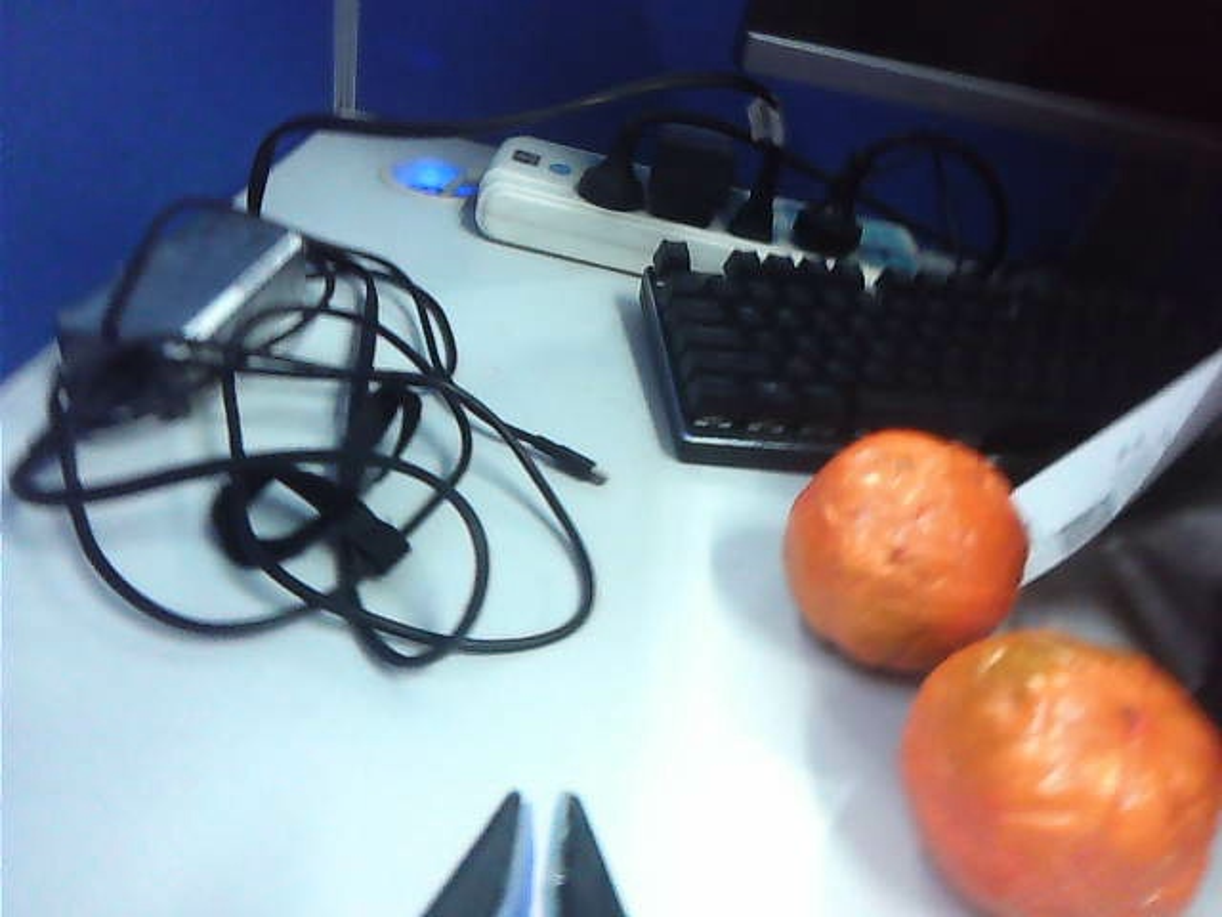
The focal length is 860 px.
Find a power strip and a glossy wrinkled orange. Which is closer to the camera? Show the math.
Power strip: at (527, 205), depth ≈ 49.3 cm
Glossy wrinkled orange: at (905, 539), depth ≈ 26.0 cm
Comparison: 26.0 < 49.3
Closer: glossy wrinkled orange
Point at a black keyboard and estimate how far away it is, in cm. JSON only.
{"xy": [787, 358], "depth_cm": 39.5}
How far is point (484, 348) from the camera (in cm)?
40.9
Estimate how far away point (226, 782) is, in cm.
22.0
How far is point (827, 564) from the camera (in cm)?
27.0
